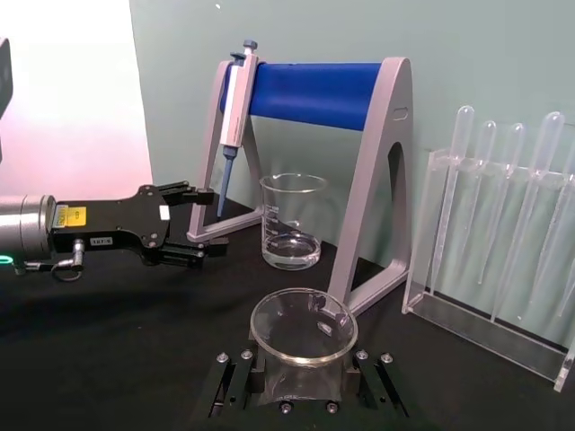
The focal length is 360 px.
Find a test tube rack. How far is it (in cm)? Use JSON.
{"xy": [522, 322], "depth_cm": 38.9}
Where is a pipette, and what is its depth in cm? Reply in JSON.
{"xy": [516, 135], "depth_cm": 30.5}
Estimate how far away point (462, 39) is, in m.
0.366
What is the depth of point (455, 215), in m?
0.410
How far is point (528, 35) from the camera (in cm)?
32.5
